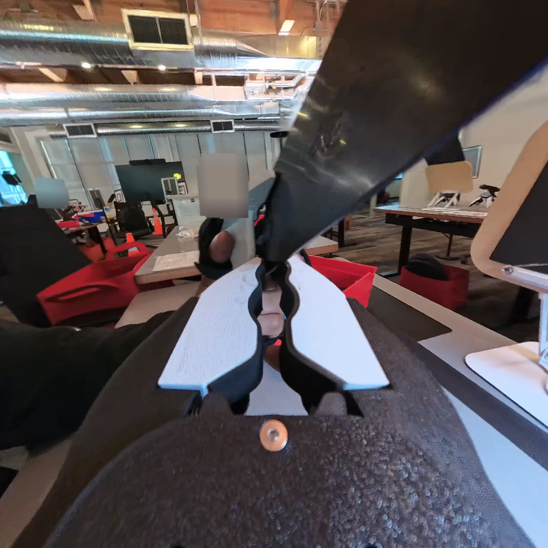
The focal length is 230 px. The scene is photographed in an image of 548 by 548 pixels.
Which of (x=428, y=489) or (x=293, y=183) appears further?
(x=293, y=183)

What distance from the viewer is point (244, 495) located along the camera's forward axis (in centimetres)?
4.1

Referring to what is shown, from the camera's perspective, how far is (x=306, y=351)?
72 millimetres

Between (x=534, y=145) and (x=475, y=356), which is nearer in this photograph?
(x=534, y=145)

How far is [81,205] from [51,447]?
6.142 meters

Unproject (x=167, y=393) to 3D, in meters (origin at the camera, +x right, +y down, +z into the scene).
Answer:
(-0.028, 0.032, 0.061)

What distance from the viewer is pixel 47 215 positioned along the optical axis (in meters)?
1.001

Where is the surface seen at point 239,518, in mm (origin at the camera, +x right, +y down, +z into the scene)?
(-6, 42, 39)

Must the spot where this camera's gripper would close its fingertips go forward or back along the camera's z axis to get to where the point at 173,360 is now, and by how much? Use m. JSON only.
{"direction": "back", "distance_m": 0.074}

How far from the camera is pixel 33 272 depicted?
2.695ft

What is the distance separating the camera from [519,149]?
134.82 inches

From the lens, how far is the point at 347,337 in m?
0.077

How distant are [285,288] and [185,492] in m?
0.073

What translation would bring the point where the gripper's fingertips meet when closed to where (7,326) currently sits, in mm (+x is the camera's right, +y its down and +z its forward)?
(-324, 73, 136)

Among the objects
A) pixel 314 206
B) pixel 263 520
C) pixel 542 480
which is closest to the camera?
pixel 263 520

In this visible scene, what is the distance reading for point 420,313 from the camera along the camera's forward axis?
515mm

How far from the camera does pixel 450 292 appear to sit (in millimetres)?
1665

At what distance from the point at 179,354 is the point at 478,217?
1894 millimetres

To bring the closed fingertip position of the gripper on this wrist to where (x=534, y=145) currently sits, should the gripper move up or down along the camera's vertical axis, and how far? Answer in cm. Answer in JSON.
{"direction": "up", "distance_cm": 17.3}

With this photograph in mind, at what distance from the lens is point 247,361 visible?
0.069m

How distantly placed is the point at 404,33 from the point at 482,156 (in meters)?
5.489

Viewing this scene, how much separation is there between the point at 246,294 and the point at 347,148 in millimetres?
68

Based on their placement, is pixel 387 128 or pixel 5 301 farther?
pixel 5 301

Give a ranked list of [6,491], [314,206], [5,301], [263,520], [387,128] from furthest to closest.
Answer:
1. [5,301]
2. [6,491]
3. [314,206]
4. [387,128]
5. [263,520]

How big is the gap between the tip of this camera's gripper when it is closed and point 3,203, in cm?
751.0

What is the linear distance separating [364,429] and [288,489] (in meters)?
0.020

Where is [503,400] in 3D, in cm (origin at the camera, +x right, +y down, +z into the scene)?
(30.8, 17.0, 30.9)
